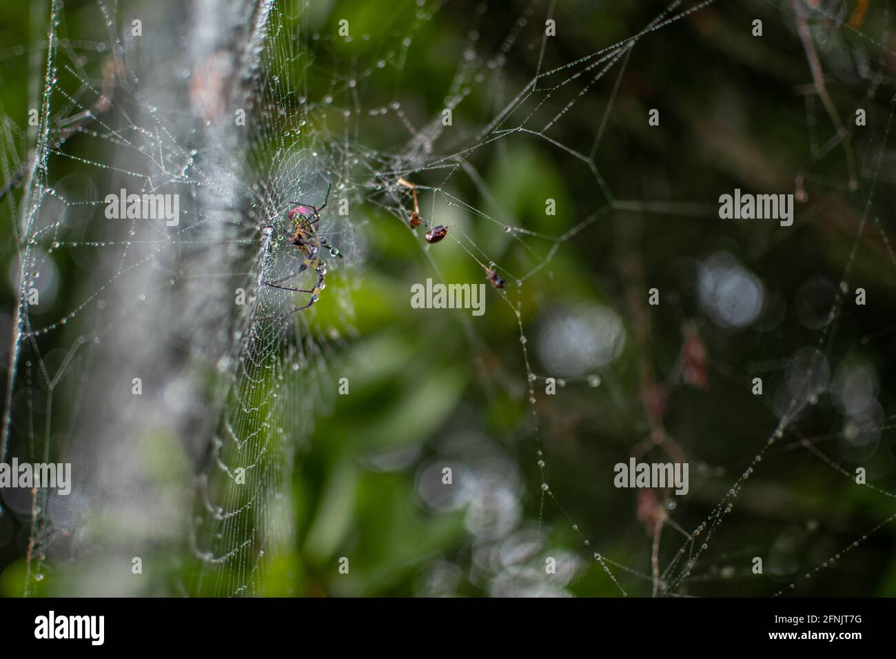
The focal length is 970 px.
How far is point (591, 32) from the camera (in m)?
0.260
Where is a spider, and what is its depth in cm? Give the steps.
Position in the image: (307, 248)
Opposite edges: (294, 313), (328, 182)
Apparent size = √((328 - 294)² + (313 - 182)²) = 135 px
Real size ≈ 2.8 cm
Distance from the camera = focal length · real size / apparent size = 970 · 2.8 / 135 = 20.1 cm
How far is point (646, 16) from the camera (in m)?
0.255
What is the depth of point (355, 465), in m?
0.247
